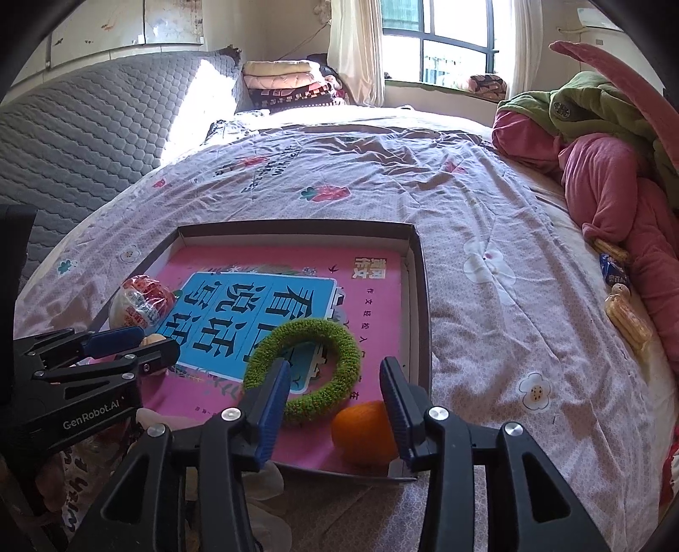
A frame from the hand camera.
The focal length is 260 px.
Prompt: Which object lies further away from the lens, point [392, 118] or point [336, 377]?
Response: point [392, 118]

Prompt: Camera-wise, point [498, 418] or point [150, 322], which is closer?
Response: point [498, 418]

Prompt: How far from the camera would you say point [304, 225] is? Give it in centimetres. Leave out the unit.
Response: 27.4

